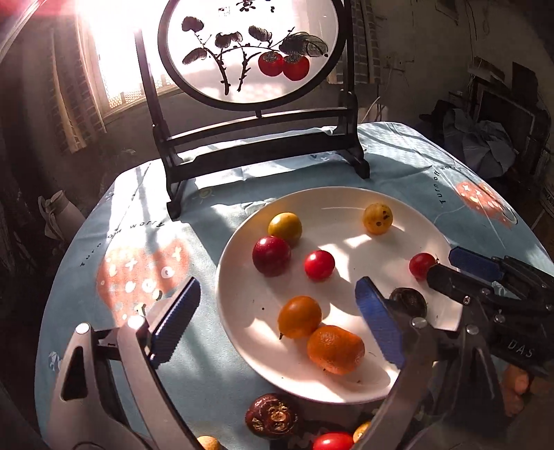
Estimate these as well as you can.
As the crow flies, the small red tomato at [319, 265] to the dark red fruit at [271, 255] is 49 mm.
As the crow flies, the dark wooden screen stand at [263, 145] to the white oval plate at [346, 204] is 186 mm.
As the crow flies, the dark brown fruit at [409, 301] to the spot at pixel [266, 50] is 377 mm.
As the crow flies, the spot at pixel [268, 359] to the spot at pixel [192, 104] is 965 mm.
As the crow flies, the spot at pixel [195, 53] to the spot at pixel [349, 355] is 428 mm.
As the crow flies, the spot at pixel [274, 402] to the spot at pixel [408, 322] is 123 mm.
